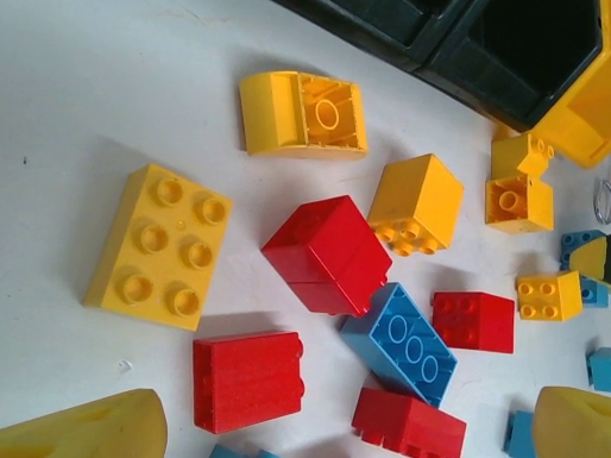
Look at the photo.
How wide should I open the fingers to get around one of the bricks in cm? 4.2
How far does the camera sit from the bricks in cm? 17.0
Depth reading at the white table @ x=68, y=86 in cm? 15.2
